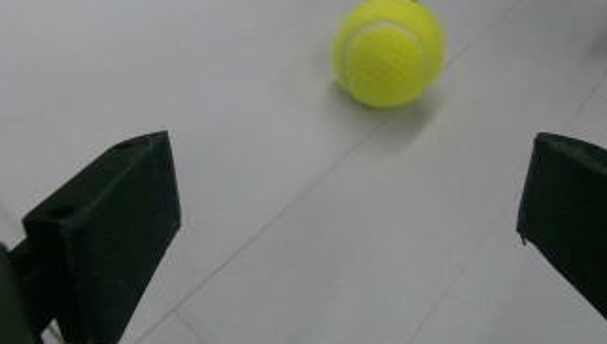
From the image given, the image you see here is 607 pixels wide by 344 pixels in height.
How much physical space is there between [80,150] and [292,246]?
0.436 ft

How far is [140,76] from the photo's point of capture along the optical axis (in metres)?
0.274

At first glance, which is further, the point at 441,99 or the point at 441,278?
the point at 441,99

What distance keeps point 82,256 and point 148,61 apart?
0.242m

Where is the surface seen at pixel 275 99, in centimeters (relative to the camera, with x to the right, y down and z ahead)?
(-1.8, -4.7, 27.0)

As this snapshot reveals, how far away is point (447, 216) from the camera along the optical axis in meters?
0.229

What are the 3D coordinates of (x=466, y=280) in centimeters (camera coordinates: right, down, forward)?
(8.5, 5.7, 20.8)

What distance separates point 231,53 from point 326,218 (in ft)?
0.465

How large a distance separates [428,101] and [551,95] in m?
0.095

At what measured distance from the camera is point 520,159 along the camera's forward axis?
0.838 ft

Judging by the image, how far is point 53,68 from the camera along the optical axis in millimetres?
273

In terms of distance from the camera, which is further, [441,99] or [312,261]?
[441,99]

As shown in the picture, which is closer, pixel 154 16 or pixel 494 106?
pixel 494 106

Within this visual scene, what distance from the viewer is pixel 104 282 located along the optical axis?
72 mm

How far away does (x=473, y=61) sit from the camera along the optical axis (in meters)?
0.305

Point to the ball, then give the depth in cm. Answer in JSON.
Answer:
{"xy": [390, 51], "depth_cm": 22.4}

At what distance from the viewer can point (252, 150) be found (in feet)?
0.809

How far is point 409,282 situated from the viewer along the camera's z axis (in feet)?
0.674
